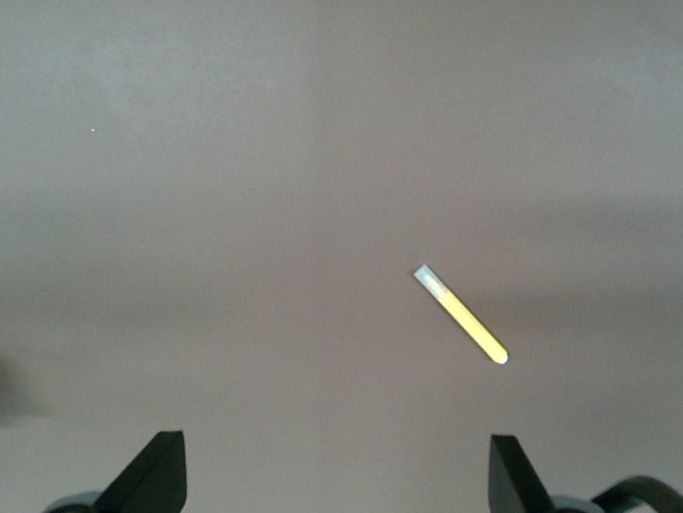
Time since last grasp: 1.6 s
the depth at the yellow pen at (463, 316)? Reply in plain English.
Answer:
Its depth is about 51.6cm.
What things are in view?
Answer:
A slim yellow stick-like object, two dark gripper fingers and a plain greyish-brown surface.
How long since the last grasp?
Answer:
1.6 s
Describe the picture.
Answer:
A slim yellow object with a pale end lies on a plain greyish-brown surface, with two dark gripper fingers at the bottom edge.
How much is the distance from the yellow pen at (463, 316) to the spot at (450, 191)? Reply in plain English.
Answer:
Straight line: 12.6cm.
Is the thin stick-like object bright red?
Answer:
No, it is mostly yellow with a pale end.
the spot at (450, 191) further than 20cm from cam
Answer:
Yes
